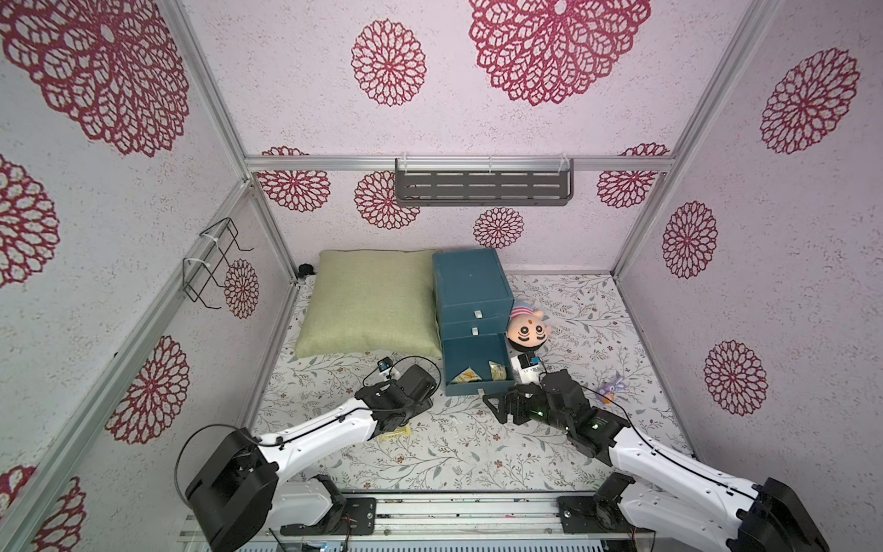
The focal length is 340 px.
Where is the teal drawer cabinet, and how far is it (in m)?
(474, 292), 0.892 m
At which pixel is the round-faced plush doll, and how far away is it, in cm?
(527, 331), 97.4 cm
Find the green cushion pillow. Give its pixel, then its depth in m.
(390, 307), 0.975 m
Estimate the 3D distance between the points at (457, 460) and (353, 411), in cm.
38.9
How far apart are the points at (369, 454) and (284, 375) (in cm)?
35.1
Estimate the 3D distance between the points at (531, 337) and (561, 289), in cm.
31.2
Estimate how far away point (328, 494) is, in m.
0.645
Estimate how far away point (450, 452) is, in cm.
85.0
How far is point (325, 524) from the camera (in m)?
0.659
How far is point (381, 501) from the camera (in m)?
0.791
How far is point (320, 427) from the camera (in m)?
0.508
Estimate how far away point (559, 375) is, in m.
0.646
